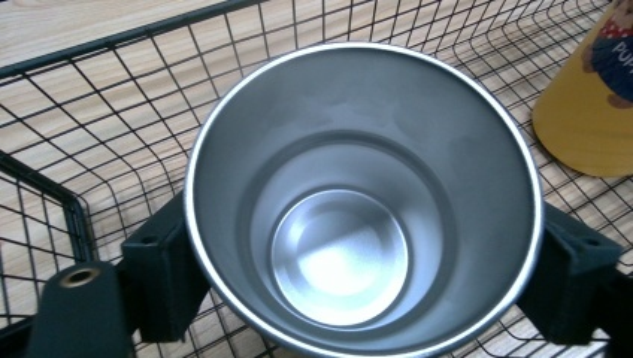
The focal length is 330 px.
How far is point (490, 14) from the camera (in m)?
0.220
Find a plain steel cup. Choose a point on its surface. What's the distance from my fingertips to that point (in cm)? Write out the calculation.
Where the fingertips would meet: at (344, 200), depth ≈ 11.4 cm
Plain steel cup: at (303, 185), depth ≈ 11.5 cm
Ahead = object depth - fingertip depth = 11.5 - 11.4 = 0.1 cm
Right of the fingertips ≈ -1.4 cm
Down from the fingertips ≈ -0.5 cm
Total distance = sqrt(ahead^2 + right^2 + down^2) = sqrt(0.1^2 + (-1.4)^2 + (-0.5)^2) = 1.5 cm
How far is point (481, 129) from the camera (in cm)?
7.6
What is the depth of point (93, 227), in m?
0.152
